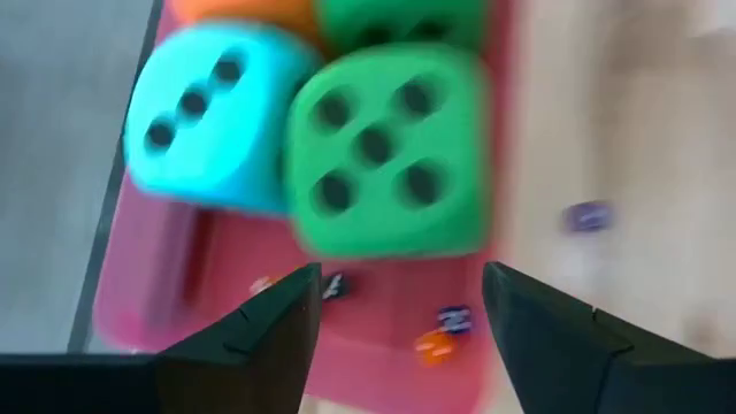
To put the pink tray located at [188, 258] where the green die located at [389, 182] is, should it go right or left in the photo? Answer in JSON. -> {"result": "right"}
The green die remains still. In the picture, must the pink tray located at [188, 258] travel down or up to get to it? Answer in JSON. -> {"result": "up"}
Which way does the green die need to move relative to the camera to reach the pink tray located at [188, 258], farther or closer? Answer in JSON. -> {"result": "farther"}
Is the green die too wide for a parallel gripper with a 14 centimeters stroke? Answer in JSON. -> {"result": false}
